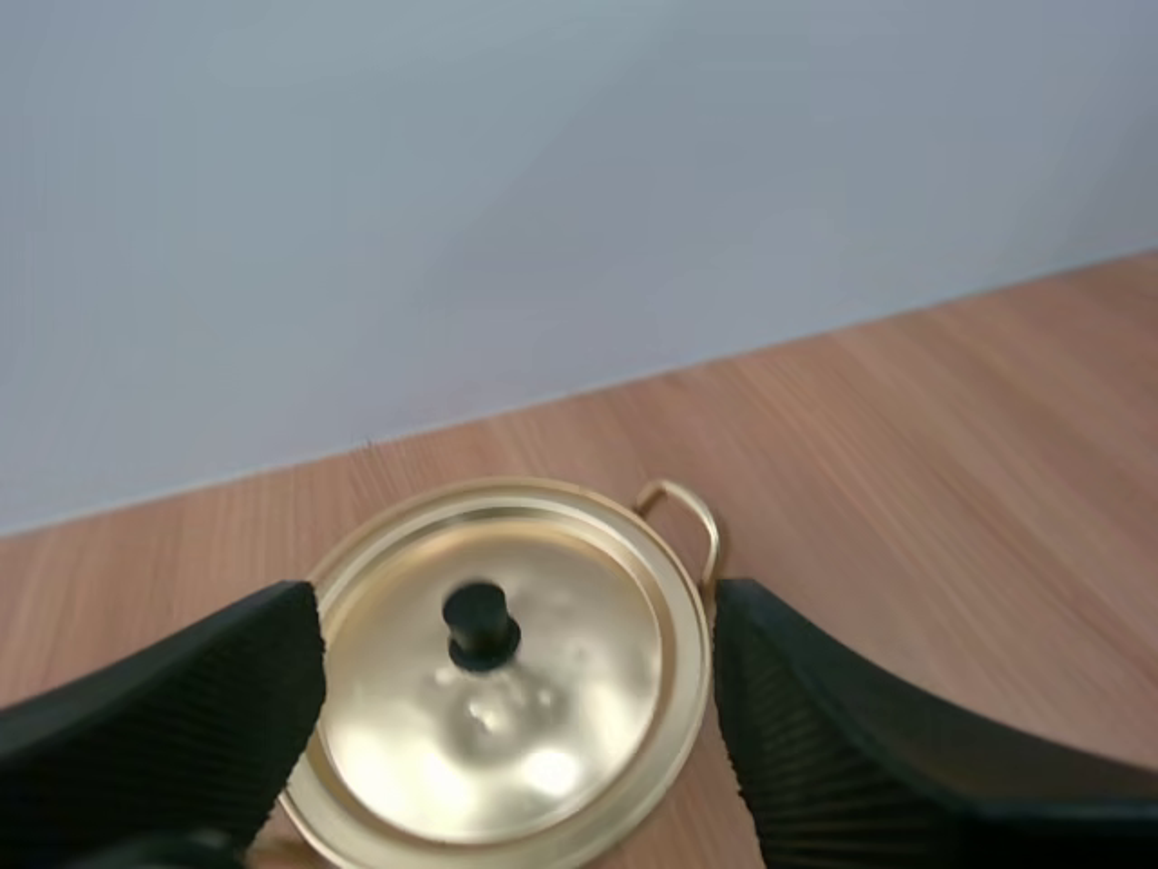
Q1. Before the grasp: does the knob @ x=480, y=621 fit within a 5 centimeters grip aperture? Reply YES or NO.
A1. YES

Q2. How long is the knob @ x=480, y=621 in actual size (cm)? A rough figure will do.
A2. Around 3 centimeters

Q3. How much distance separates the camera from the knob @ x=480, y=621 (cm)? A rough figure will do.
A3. Around 25 centimeters

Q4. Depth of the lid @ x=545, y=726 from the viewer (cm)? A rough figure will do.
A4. Around 25 centimeters

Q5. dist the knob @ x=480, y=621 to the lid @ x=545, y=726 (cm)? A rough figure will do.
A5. Around 4 centimeters

